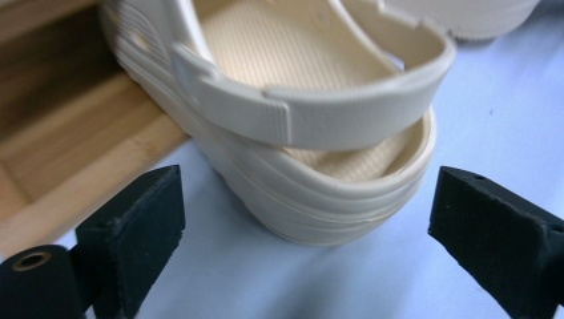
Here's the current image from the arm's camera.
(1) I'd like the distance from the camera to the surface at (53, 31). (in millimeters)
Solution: ~220 mm
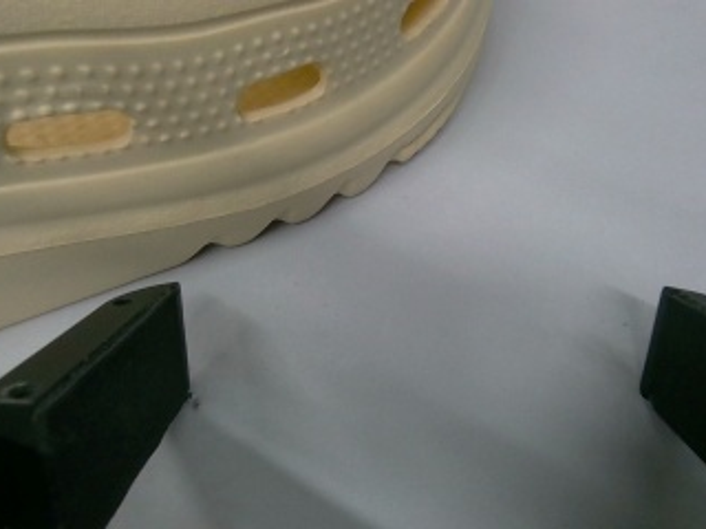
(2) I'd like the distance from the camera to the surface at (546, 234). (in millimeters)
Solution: ~115 mm
